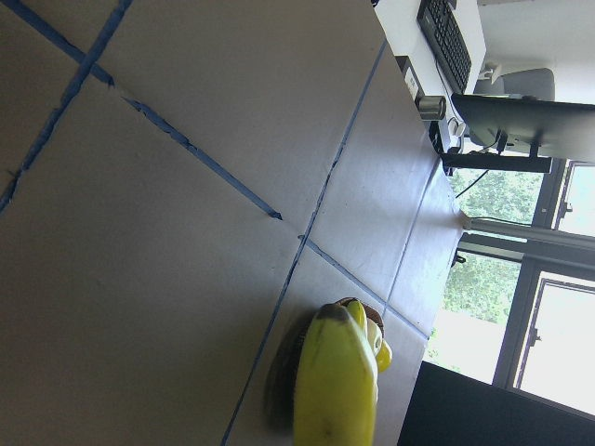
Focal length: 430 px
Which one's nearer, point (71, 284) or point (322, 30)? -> point (71, 284)
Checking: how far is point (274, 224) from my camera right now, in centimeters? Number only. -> 60.6
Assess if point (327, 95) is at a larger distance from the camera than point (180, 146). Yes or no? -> Yes.
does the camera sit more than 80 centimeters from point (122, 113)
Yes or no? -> No.
